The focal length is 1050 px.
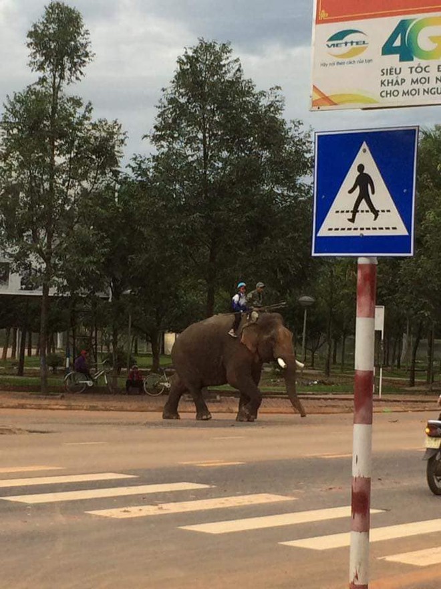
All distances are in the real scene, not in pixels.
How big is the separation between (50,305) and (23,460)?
96.6ft

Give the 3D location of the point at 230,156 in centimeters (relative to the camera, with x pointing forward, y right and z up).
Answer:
(3356, 33, 439)

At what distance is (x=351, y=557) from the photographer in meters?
5.74

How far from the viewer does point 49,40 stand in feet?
106

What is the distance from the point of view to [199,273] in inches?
1351

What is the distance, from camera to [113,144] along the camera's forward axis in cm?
3378

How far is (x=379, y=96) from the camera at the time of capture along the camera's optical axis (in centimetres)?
572

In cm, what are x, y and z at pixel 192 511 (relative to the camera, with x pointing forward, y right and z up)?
(1054, -28, -217)

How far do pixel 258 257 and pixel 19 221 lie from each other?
7.56 metres

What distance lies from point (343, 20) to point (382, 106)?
55 cm

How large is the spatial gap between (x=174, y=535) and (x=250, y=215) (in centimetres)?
2427

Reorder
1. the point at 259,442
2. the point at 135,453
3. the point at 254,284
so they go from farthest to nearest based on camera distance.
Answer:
1. the point at 254,284
2. the point at 259,442
3. the point at 135,453

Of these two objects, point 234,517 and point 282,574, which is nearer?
point 282,574

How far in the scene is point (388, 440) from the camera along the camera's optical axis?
66.4 feet

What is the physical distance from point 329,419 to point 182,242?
910 centimetres

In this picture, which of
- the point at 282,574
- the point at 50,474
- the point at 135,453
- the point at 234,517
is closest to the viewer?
the point at 282,574

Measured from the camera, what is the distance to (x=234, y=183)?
33.5 m

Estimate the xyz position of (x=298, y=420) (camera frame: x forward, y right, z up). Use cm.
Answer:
(2561, 190, -307)

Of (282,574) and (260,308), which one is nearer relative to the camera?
(282,574)

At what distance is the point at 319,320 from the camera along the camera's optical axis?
68.7 meters

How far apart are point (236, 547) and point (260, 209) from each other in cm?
2504

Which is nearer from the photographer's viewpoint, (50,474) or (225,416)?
(50,474)

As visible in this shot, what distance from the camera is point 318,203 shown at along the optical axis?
5.90 meters
